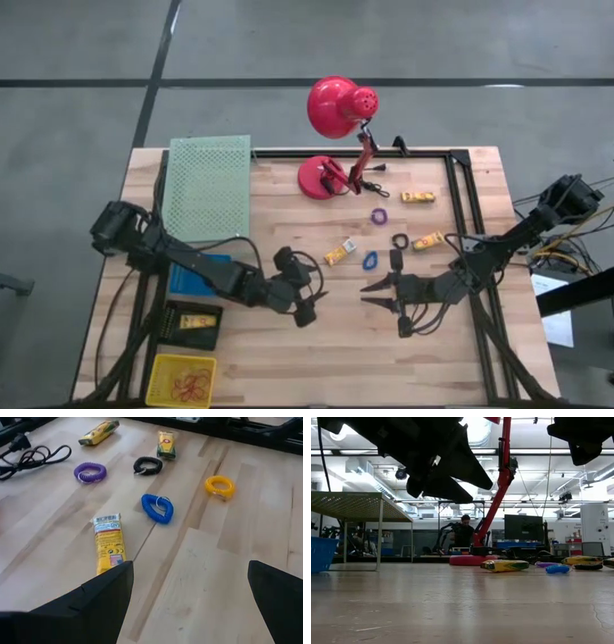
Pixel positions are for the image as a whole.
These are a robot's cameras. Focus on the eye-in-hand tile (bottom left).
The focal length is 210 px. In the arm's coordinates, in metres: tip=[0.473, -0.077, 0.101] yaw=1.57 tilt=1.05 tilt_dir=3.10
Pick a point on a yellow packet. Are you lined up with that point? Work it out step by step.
Yellow packet: pixel (107, 542)
Going straight down, the gripper lands at: (178, 628)
Error right in the picture ≈ -0.081 m
Error up in the picture ≈ 0.087 m
Picture right, in the arm's axes = (cos(yaw), sin(yaw)) = (cos(1.57), sin(1.57)) = (0.001, 1.000)
Picture up, in the arm's axes = (-sin(yaw), cos(yaw)) = (-1.000, 0.001)
Move = error right × picture right + error up × picture up = -0.081 × (0.001, 1.000) + 0.087 × (-1.000, 0.001) = (-0.087, -0.081) m
Target = tip + move = (0.473, -0.077) + (-0.087, -0.081) = (0.386, -0.158) m
Length of the move = √((-0.087)² + (-0.081)²) = 0.119 m
Lined up (within 0.02 m)? 0.119 ≥ 0.02, so no
